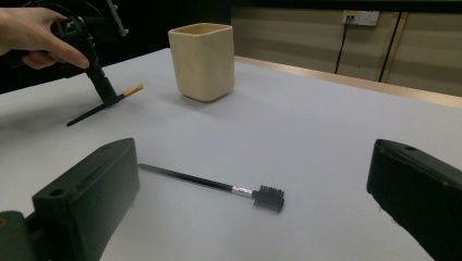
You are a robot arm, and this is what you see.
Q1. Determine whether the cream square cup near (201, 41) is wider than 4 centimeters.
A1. yes

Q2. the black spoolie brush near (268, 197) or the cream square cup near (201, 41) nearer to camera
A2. The closer one is the black spoolie brush.

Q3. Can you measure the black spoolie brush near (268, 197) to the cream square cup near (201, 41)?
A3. roughly 23.4 centimeters

